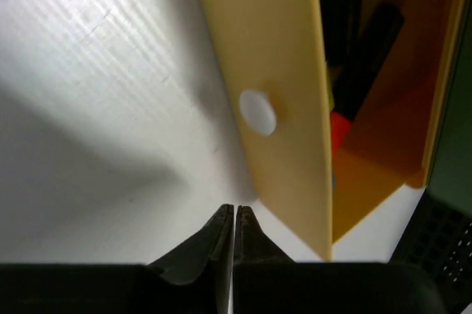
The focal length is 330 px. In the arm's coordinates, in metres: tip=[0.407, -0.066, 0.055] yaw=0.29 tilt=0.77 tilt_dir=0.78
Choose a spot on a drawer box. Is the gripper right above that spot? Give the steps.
Drawer box: at (263, 16)
Going straight down, the gripper lands at: (185, 174)
Error right in the picture ≈ 0.011 m
Error up in the picture ≈ 0.081 m
Picture right, in the arm's axes = (cos(yaw), sin(yaw)) = (cos(0.29), sin(0.29)) = (0.958, 0.286)
Picture up, in the arm's axes = (-sin(yaw), cos(yaw)) = (-0.286, 0.958)
Move = error right · picture right + error up · picture up = 0.011 · (0.958, 0.286) + 0.081 · (-0.286, 0.958) = (-0.013, 0.081) m
Target = tip + move = (0.407, -0.066) + (-0.013, 0.081) = (0.394, 0.015) m
Distance to move = √((-0.013)² + 0.081²) = 0.082 m
Lined up (within 0.02 m)? 0.082 ≥ 0.02, so no
